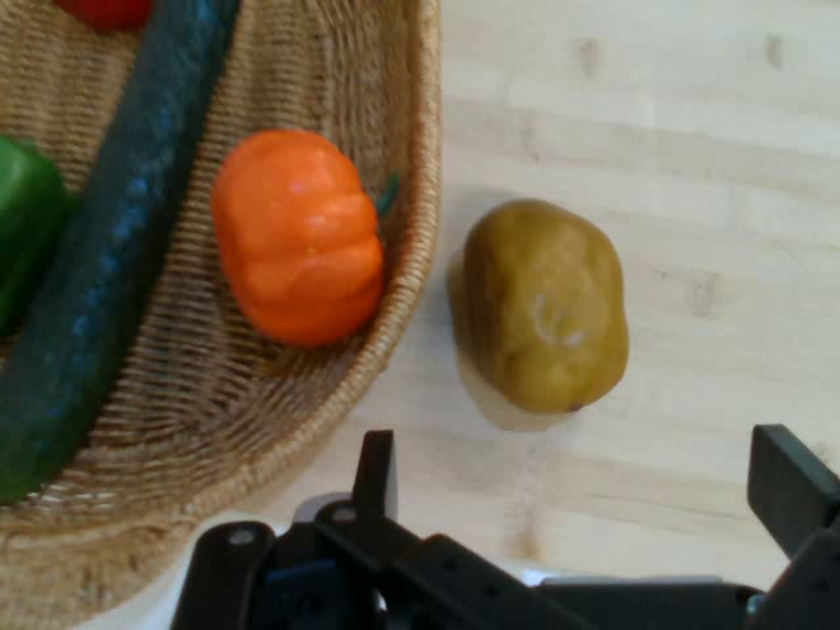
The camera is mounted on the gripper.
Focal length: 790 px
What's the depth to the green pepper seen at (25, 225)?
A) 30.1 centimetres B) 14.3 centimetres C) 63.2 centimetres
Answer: A) 30.1 centimetres
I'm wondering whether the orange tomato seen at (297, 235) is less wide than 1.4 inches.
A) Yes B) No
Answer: B) No
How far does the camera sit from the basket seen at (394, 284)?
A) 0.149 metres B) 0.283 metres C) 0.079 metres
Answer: B) 0.283 metres
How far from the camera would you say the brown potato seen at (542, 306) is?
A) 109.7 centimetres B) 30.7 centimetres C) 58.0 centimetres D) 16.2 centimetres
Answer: B) 30.7 centimetres
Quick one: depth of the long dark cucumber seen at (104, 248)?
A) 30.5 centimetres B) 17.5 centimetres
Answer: A) 30.5 centimetres
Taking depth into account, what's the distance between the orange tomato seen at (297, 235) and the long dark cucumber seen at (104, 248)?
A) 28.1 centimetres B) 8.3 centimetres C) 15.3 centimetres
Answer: B) 8.3 centimetres
